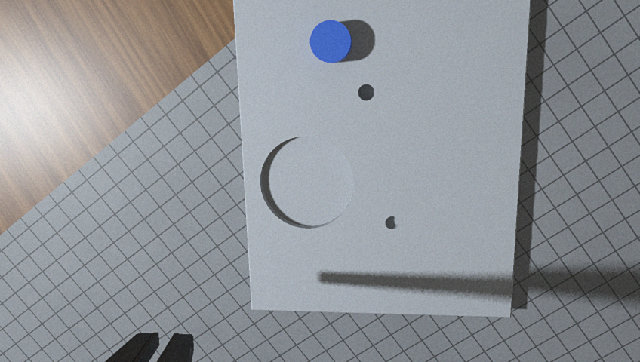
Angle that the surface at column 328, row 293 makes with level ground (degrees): 0
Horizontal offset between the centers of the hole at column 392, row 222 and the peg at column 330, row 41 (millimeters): 69
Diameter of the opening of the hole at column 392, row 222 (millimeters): 5
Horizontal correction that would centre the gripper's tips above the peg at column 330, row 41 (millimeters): 99
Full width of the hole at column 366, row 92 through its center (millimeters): 6
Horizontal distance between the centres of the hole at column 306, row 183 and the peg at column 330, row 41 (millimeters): 51
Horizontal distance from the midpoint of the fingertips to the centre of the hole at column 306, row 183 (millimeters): 52
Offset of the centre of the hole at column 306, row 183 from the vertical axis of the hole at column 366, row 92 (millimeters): 40
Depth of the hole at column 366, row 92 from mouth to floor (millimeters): 6
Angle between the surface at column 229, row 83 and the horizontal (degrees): 0
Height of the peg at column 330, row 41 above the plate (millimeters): 8
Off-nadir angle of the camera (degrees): 14
